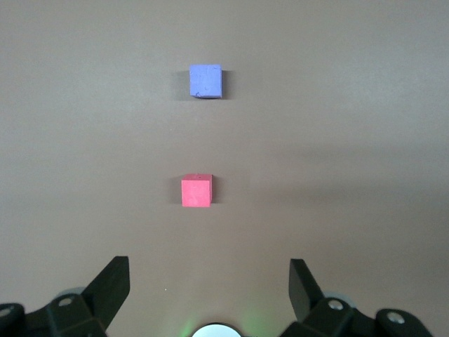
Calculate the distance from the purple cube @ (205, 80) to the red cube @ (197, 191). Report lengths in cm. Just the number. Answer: 22.7
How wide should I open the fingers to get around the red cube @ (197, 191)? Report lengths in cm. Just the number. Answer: 6.6
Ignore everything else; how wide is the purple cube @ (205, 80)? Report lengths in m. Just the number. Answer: 0.064
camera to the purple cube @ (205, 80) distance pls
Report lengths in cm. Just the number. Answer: 53.5
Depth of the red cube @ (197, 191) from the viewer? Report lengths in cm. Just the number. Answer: 57.9
